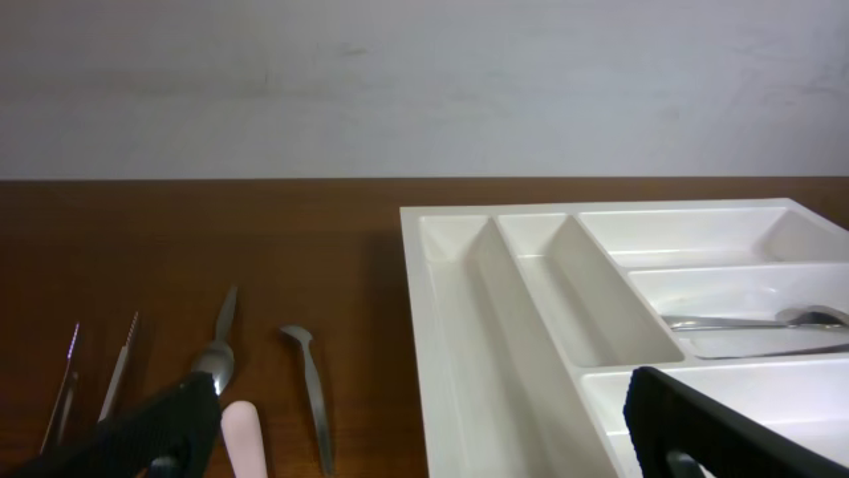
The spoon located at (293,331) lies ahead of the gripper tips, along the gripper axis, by 8 inches.
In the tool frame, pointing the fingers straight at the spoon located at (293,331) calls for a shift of 4 inches left and 6 inches down.
